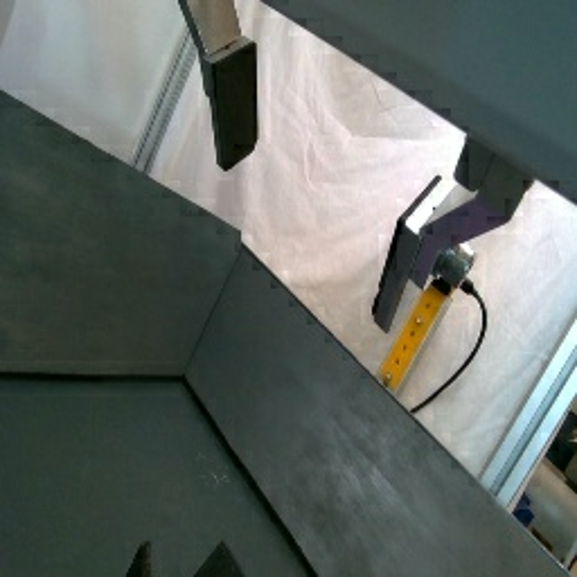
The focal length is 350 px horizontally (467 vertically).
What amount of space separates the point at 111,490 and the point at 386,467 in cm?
30.9

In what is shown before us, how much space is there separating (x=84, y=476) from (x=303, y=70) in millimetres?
713

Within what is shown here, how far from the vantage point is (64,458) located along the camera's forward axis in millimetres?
302

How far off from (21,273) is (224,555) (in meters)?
0.27

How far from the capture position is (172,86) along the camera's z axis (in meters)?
0.93

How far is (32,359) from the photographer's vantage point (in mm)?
338

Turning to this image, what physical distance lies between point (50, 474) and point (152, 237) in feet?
0.83

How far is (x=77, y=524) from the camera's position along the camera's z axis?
270mm

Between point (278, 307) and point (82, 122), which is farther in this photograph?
point (82, 122)

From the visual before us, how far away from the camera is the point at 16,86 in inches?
29.44

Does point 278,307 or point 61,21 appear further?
point 61,21

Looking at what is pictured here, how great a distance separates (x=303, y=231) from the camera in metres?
0.71

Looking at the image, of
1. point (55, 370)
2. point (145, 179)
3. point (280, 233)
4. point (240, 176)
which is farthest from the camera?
point (240, 176)

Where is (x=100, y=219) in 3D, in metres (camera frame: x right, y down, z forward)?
(-0.215, -0.063, 0.415)

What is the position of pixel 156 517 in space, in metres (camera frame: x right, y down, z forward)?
(-0.113, 0.154, 0.317)

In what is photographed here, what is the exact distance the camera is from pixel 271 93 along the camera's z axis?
79.2 centimetres

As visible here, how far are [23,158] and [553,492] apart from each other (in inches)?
105.86

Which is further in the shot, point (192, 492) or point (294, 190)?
point (294, 190)

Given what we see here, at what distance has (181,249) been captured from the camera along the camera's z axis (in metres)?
0.52

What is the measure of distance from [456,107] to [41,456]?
34.9 centimetres

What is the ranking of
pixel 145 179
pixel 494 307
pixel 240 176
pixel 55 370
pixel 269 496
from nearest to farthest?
pixel 55 370
pixel 269 496
pixel 145 179
pixel 494 307
pixel 240 176

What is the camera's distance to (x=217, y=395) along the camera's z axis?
1.585 feet

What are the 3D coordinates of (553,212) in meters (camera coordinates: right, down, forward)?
(0.399, -0.086, 0.513)
